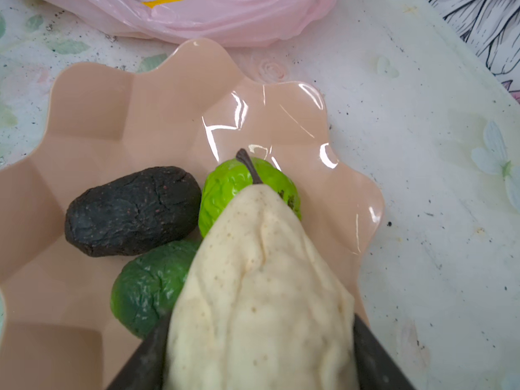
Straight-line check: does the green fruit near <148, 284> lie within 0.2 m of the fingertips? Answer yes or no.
yes
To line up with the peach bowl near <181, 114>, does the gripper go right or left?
left
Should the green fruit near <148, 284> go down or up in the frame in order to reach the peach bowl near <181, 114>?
up
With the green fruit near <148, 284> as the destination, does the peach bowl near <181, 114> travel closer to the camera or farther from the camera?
closer
